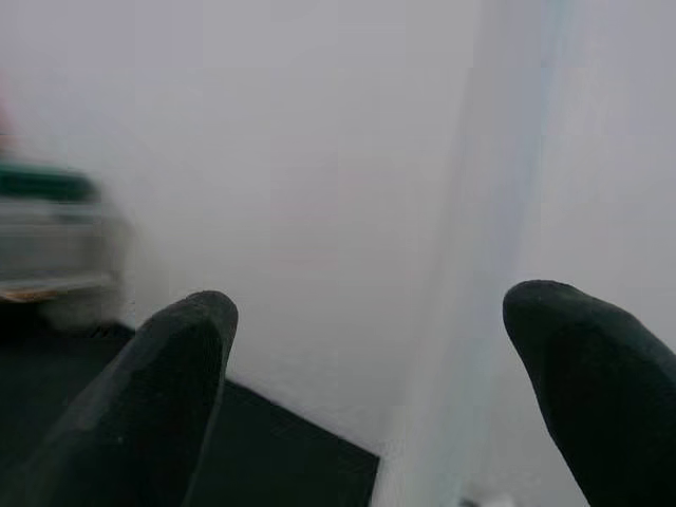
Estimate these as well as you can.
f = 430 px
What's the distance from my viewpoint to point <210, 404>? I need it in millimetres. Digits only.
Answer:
79
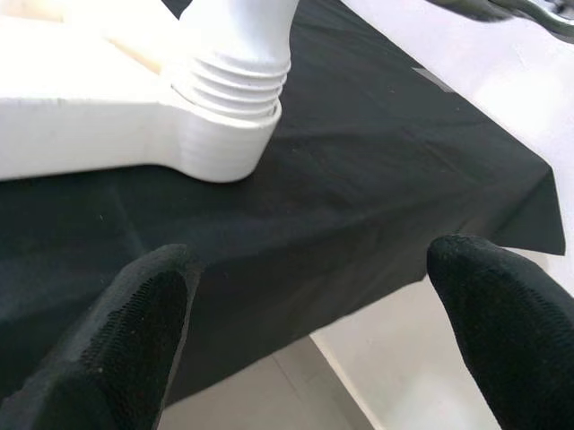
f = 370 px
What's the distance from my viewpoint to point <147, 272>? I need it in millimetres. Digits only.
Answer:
79
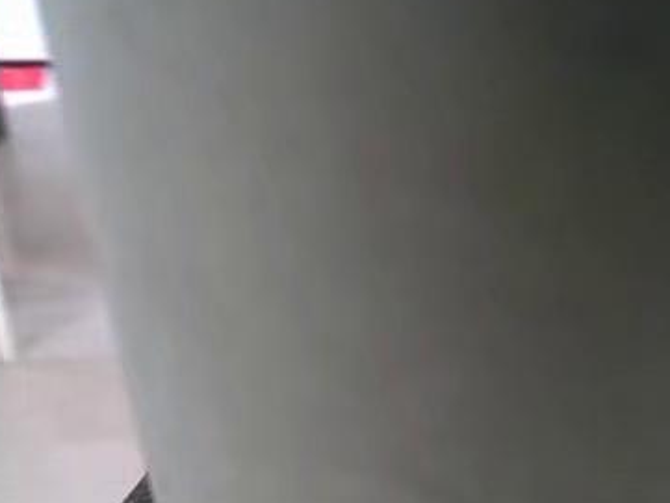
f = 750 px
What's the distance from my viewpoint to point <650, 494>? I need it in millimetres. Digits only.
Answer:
52
